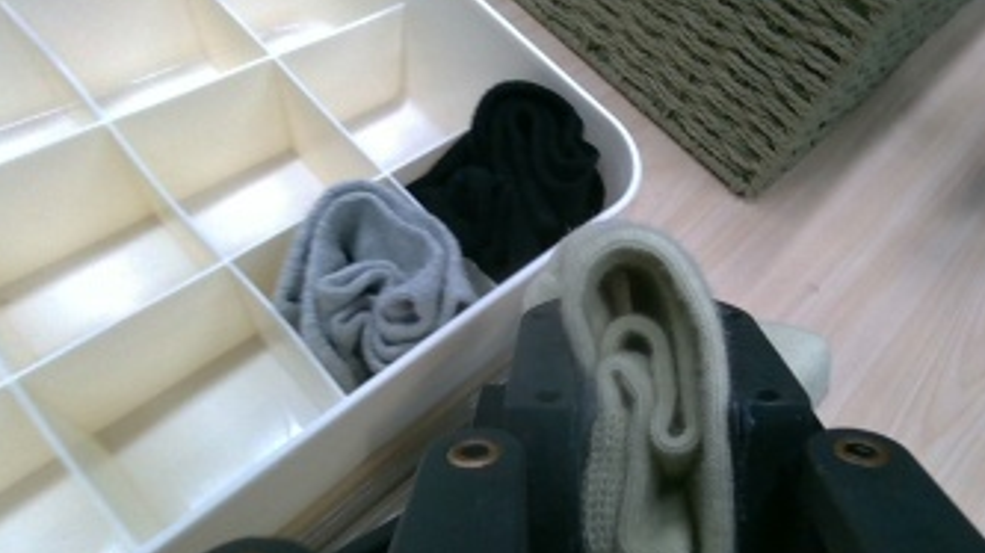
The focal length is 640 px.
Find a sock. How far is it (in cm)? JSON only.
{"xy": [377, 285], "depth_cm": 18.2}
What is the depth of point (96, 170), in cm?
20.4
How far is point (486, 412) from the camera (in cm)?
8.7
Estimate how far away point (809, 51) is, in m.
0.249
